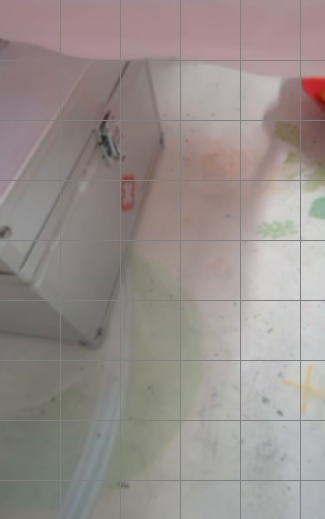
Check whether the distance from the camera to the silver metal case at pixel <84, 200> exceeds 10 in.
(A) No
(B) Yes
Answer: A
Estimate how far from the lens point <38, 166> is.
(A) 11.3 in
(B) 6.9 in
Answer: B
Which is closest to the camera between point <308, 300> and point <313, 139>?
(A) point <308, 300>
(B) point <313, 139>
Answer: A
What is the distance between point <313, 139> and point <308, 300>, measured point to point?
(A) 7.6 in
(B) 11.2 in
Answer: A
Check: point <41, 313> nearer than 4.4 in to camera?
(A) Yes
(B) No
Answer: B
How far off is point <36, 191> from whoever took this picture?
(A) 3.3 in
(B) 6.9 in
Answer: B
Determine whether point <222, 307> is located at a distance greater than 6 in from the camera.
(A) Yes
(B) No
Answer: A
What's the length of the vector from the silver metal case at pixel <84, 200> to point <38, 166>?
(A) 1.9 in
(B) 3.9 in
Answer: A
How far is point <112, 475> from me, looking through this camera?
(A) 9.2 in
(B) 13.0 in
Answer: A
